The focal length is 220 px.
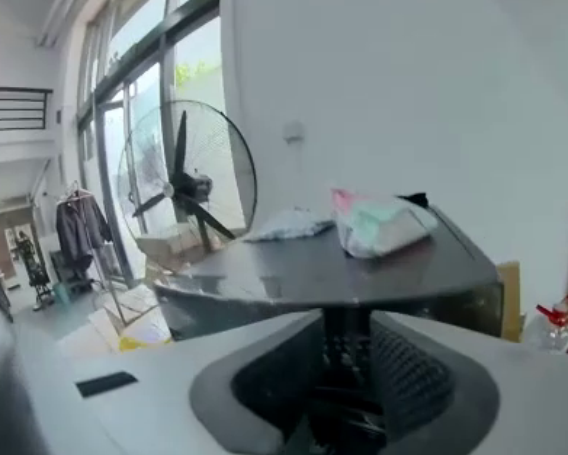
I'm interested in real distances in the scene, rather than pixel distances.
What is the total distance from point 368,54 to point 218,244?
4.042 ft

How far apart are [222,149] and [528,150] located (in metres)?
1.594

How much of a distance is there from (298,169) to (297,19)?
84.3 cm

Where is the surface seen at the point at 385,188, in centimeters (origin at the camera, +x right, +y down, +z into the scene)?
(48.4, -18.9, 96.3)

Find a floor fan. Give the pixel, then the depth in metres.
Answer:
(186, 185), 1.071 metres

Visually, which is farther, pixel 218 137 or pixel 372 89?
pixel 218 137

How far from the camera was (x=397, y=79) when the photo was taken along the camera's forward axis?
790mm

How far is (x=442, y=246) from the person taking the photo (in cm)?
30.5

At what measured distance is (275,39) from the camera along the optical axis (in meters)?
0.999

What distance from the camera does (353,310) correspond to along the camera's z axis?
23.7 centimetres

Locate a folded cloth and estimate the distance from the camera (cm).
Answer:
[286,228], 64.0 cm

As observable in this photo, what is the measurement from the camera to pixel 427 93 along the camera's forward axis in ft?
2.443

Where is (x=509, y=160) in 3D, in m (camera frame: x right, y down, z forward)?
(1.015, -0.303, 0.635)

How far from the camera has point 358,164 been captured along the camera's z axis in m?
0.994

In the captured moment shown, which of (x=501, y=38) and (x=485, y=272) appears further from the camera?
(x=501, y=38)

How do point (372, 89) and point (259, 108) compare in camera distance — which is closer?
point (372, 89)

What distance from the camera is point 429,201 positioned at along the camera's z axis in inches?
34.58

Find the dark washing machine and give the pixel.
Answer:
[346, 272]

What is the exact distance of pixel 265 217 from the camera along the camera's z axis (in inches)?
51.96

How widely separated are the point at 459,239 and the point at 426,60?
0.947 metres
